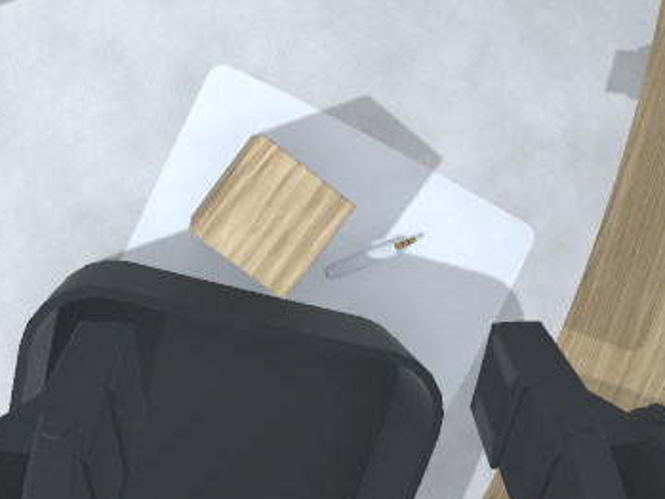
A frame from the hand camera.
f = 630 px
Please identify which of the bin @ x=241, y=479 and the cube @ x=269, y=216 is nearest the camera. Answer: The cube
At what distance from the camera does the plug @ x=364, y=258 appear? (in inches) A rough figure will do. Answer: Roughly 14in
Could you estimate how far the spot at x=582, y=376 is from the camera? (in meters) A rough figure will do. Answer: Roughly 1.34m
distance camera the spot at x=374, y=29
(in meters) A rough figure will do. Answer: Roughly 0.35m
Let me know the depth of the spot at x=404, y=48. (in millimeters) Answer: Roughly 352mm
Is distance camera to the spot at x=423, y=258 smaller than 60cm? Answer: Yep
